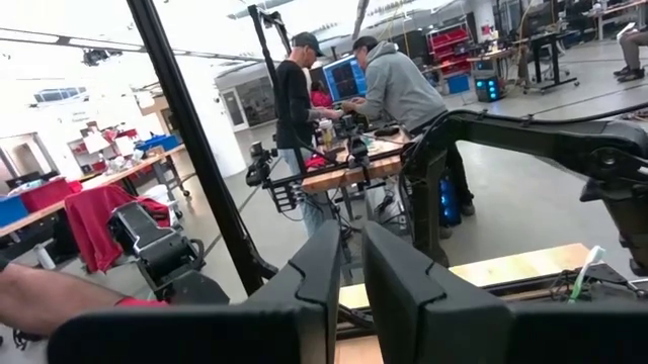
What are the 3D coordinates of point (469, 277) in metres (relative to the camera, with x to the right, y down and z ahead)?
(0.365, 0.245, 0.817)

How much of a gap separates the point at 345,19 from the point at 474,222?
393.1 centimetres

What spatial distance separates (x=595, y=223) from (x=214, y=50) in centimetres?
508.7

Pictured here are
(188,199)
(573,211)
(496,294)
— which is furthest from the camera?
(188,199)

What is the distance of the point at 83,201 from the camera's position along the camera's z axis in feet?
7.990

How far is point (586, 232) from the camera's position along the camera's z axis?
2098 mm

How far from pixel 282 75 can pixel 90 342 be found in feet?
6.869

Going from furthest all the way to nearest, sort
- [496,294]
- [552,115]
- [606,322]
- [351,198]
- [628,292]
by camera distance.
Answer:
[552,115], [351,198], [496,294], [628,292], [606,322]

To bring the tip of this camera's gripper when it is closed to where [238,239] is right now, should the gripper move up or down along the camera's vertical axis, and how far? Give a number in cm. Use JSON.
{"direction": "down", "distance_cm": 10.8}

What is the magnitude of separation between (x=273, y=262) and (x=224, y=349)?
9.409 feet

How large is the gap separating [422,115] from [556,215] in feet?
4.037

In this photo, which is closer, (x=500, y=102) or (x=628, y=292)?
(x=628, y=292)

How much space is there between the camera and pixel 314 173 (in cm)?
206.2

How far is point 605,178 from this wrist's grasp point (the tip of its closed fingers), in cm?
42.9

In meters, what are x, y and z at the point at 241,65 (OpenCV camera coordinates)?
(-1.354, -1.903, 5.485)

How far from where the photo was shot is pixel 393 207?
2827mm

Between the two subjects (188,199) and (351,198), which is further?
(188,199)

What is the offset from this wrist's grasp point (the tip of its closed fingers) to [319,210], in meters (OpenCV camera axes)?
(-0.031, 0.188, 2.043)

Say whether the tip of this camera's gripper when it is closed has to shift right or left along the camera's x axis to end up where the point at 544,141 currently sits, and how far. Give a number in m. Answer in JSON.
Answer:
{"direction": "right", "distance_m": 0.279}

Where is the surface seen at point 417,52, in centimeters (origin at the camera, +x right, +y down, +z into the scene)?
(157.6, -211.0, 544.8)

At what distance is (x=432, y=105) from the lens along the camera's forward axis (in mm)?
2203

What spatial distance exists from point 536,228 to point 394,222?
97.7 centimetres

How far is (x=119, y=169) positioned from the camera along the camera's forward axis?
4056 millimetres

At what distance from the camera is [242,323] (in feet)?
0.113

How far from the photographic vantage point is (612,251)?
6.195 feet

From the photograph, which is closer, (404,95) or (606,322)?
(606,322)

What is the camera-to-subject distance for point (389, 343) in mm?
80
